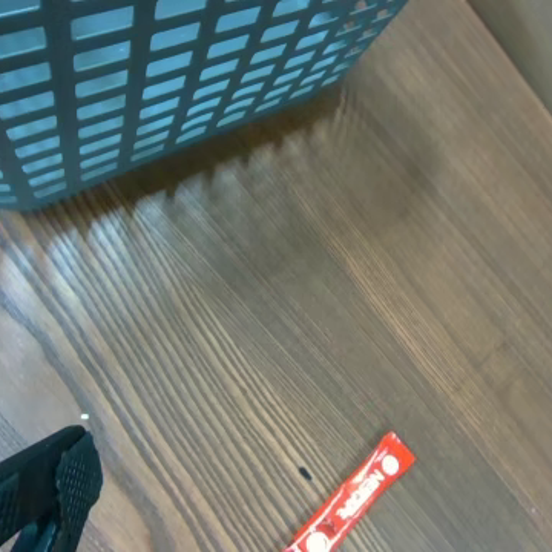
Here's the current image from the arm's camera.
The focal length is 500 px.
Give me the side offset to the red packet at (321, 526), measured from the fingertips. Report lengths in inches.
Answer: 0.8 in to the left
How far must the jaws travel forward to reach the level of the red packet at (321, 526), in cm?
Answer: 18.8 cm
